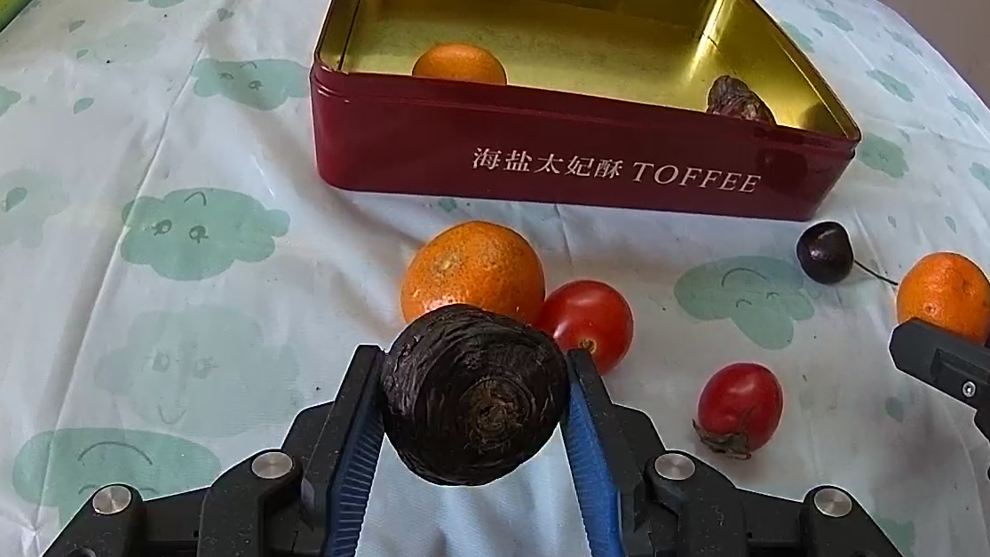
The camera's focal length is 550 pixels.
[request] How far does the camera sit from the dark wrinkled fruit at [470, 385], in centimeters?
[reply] 10 cm
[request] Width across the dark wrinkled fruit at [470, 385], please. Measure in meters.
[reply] 0.04 m
